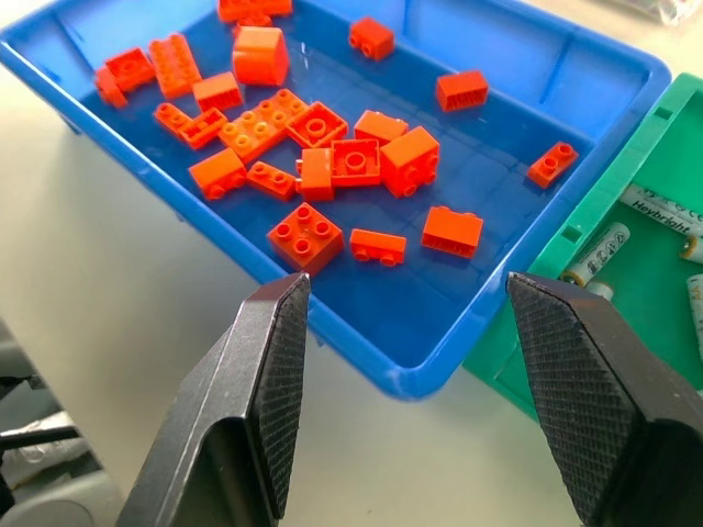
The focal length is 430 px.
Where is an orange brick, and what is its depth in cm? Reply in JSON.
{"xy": [305, 238], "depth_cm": 22.9}
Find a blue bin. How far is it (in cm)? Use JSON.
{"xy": [406, 323], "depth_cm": 22.0}
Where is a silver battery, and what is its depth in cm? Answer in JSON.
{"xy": [694, 282], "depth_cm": 21.8}
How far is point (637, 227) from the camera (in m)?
0.242
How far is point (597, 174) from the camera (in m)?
0.192
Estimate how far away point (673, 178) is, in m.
0.223
